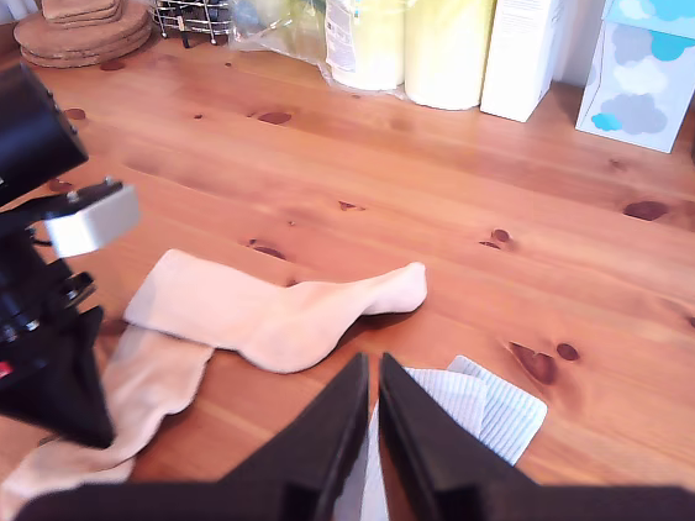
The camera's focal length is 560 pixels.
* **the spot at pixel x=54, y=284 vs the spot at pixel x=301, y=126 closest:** the spot at pixel x=54, y=284
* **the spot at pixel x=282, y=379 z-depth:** 39 centimetres
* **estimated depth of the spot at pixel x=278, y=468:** 8 centimetres
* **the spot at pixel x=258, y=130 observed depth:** 64 centimetres
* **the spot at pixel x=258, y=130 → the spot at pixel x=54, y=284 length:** 36 centimetres
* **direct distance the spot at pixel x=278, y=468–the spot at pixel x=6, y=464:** 35 centimetres
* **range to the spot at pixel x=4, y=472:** 35 centimetres
